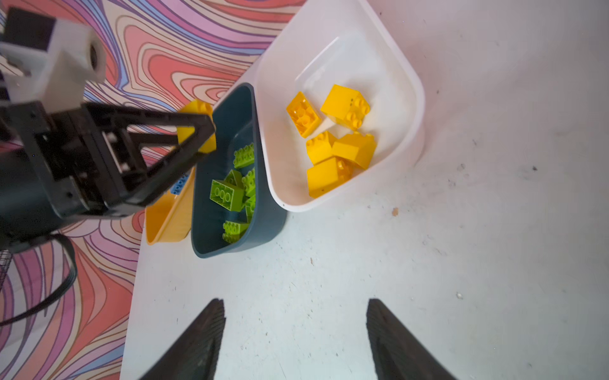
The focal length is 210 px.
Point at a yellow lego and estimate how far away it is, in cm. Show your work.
Position in the image: (345, 107)
Edge pixels: (328, 96), (364, 116)
Size in pixels = √((364 − 328)² + (116 − 96)²) = 41 px
Actual size ≈ 4.8 cm
Depth = focal length × actual size ÷ size in pixels = 210 × 4.8 ÷ 41 = 24.6 cm
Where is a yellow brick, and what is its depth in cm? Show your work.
Position in the image: (354, 147)
Edge pixels: (339, 139), (373, 154)
Size in pixels = √((373 − 339)² + (154 − 139)²) = 37 px
Actual size ≈ 3.9 cm
Depth = focal length × actual size ÷ size in pixels = 210 × 3.9 ÷ 37 = 22.1 cm
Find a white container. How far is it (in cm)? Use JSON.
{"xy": [335, 45], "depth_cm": 30.6}
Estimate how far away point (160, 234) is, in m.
0.436
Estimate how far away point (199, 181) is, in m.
0.376
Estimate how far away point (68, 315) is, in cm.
59.0
